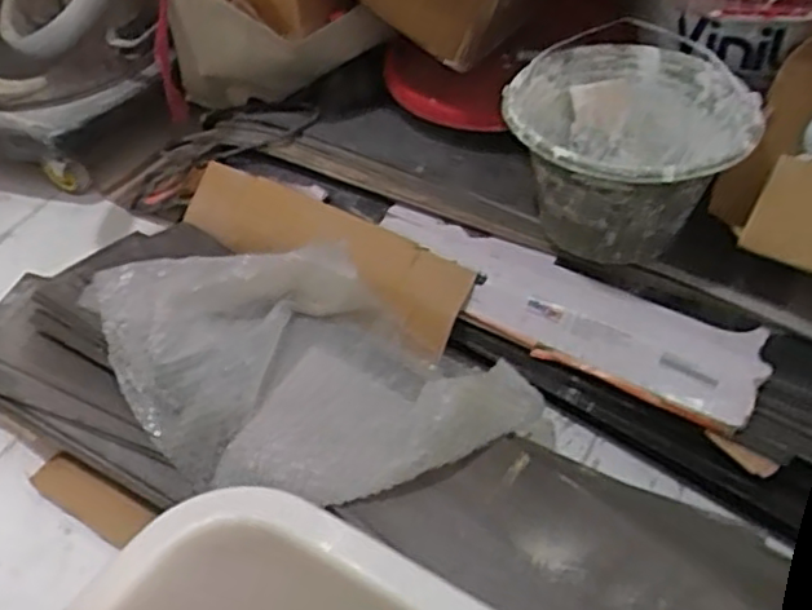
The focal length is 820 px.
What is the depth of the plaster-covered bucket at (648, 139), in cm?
87.6
